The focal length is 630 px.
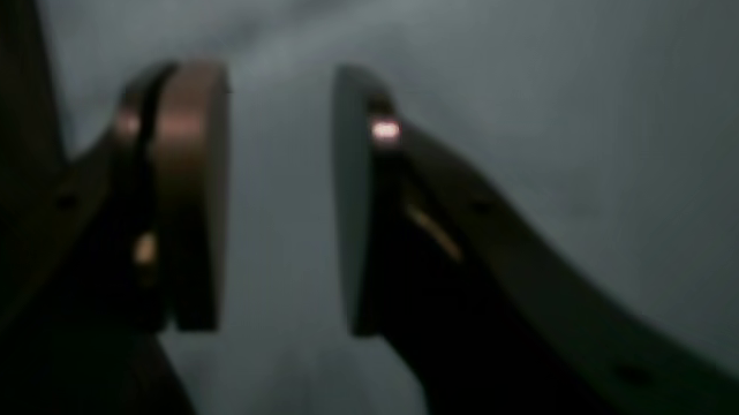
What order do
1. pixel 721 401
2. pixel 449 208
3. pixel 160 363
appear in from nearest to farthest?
pixel 721 401 < pixel 449 208 < pixel 160 363

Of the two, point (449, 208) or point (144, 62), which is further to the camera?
point (144, 62)

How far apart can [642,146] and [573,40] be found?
3.4 centimetres

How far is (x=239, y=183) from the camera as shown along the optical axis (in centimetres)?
17.9

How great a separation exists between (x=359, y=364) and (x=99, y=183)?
10.8 cm

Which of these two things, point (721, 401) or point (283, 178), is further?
point (283, 178)

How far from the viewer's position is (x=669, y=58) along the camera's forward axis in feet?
0.604

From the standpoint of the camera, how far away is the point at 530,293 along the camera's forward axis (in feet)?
0.232

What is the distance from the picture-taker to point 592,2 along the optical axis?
0.608 feet

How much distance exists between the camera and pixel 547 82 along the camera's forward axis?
0.601ft

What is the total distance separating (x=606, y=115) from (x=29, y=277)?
15.8 centimetres

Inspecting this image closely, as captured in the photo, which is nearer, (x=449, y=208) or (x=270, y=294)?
(x=449, y=208)

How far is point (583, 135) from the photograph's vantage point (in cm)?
18.1

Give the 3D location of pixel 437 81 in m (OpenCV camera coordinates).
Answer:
(0.019, -0.036, 0.183)

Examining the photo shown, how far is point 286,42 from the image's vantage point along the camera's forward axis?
7.22 inches

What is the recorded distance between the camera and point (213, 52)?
0.598 feet

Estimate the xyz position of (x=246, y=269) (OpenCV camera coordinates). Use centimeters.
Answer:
(-3.5, 1.7, 17.6)

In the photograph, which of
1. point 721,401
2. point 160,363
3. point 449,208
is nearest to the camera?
point 721,401

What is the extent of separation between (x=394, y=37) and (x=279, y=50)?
1.34 inches

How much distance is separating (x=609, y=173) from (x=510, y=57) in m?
0.041

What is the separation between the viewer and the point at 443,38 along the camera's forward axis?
184 millimetres

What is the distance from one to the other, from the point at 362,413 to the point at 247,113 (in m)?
0.087

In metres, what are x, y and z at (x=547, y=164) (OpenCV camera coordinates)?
(0.047, -0.012, 0.181)
